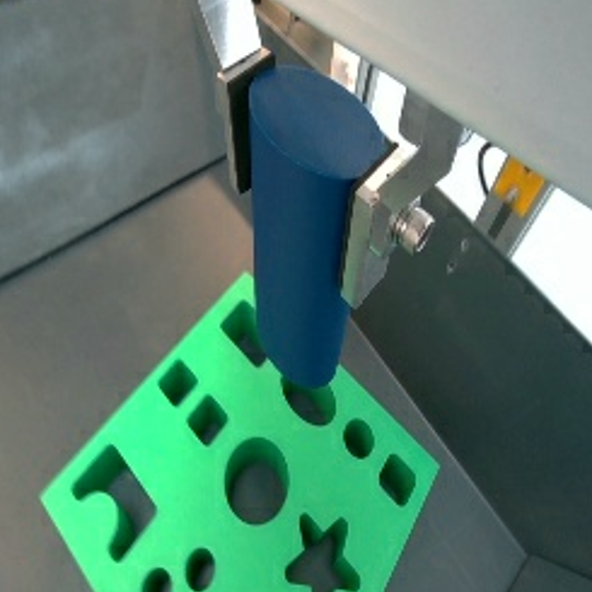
Question: The surface at (131, 385) — depth (cm)?
Answer: About 37.9 cm.

Question: How far is the surface at (469, 578) located from the surface at (131, 385) (cm)?
Answer: That's roughly 34.4 cm.

Question: Could you work out the distance between the surface at (80, 402) and the surface at (351, 189) (cm)?
Answer: Best guess: 35.3 cm.

Question: If I'm looking through this camera, how far away is the surface at (380, 233) (cm)?
Answer: About 11.8 cm.

Question: Which has the larger distance to the camera, the surface at (170, 445) or the surface at (20, 399)?
Answer: It would be the surface at (20, 399).

Question: Hey, which is nearer the camera, the surface at (80, 402) or the surface at (351, 189)?
Answer: The surface at (351, 189), by the look of it.

Question: Guess how far the surface at (469, 578) is from the lens. In cm, please.
Answer: It's 33.2 cm away.

